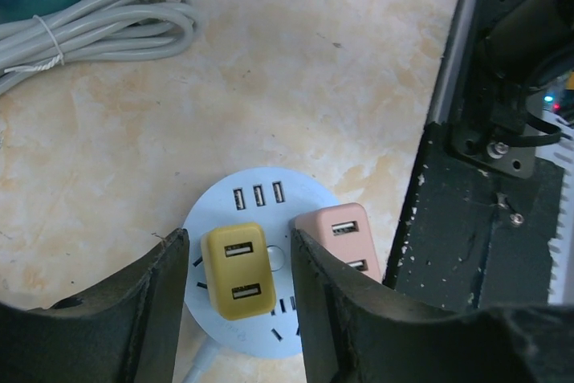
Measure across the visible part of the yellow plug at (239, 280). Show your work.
Actual span ≈ 3.9 cm
Endpoints: (229, 226), (246, 317)
Span in pixels = √((246 - 229)² + (317 - 226)²) = 93 px
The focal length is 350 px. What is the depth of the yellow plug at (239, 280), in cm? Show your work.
Distance = focal length · actual span / span in pixels = 350 · 3.9 / 93 = 14.7 cm
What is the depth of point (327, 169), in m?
0.245
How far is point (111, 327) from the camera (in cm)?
6.0
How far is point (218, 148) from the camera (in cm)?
23.5
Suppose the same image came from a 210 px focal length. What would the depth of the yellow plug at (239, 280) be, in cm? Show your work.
Distance = focal length · actual span / span in pixels = 210 · 3.9 / 93 = 8.8 cm
